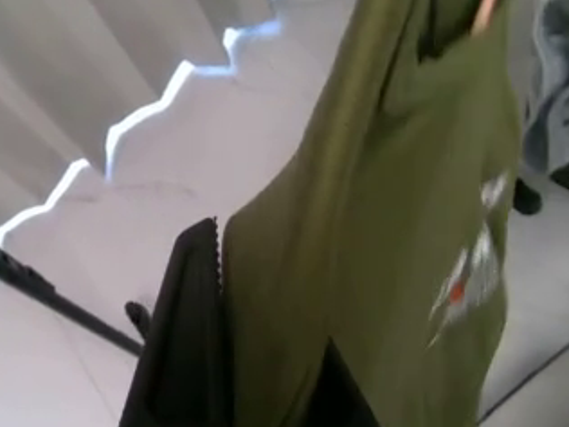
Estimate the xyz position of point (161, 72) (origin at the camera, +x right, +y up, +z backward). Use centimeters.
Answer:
(-32.0, 36.3, -151.5)

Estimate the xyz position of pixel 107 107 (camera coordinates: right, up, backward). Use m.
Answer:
(-0.455, 0.275, -1.479)

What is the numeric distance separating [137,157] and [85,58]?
276 mm

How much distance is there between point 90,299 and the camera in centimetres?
131.4

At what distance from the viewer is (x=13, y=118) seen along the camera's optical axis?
1312 millimetres

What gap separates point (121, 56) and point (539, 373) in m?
1.100

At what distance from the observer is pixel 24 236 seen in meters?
1.464

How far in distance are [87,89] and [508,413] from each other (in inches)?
44.71

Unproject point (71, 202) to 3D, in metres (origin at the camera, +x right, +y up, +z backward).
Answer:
(-0.558, 0.031, -1.481)

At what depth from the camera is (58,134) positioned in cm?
139.0

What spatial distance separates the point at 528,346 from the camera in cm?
106.2

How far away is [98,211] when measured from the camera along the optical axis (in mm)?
1443

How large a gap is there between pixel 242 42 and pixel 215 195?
459 millimetres

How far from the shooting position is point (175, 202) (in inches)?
54.92

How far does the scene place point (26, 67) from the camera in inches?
49.38

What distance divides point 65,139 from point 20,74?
0.686ft

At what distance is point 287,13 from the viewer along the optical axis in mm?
1594
